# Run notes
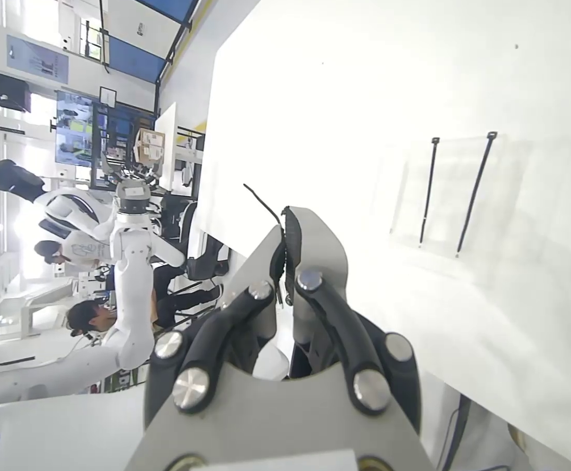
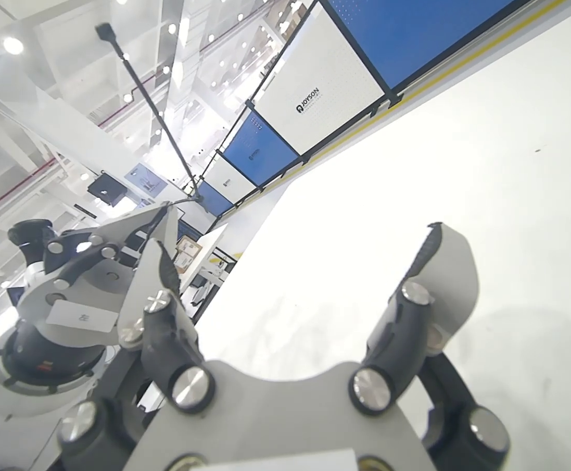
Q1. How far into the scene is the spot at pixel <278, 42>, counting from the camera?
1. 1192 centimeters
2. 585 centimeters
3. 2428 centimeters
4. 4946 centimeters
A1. 2

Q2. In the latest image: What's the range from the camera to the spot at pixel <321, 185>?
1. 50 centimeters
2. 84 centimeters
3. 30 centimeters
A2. 1

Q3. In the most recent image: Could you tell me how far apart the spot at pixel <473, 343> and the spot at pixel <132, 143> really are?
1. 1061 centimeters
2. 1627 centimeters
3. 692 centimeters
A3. 3

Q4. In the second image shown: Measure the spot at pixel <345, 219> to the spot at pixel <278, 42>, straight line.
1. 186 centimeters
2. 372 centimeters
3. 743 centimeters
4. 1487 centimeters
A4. 3

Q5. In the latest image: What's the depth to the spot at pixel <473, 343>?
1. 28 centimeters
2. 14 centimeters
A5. 2

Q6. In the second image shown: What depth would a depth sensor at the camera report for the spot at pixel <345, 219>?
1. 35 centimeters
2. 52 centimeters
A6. 1

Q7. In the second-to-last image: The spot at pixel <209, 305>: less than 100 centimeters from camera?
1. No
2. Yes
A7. 1

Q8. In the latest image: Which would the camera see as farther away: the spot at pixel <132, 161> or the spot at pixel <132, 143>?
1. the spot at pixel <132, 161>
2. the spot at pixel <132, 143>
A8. 2

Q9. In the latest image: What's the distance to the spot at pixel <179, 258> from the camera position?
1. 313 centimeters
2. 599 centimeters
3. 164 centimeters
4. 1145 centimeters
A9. 3

